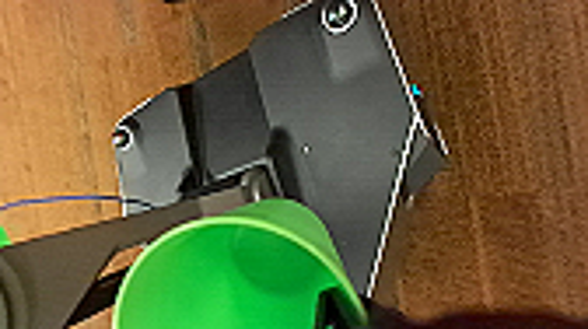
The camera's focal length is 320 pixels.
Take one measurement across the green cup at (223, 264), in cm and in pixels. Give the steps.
True size ~ 9.1 cm
Edges: (134, 264), (341, 264)
Size in pixels = 341 - 134 = 207 px
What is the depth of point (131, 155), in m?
0.712
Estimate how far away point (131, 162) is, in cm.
71.2
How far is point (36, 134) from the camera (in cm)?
139.3
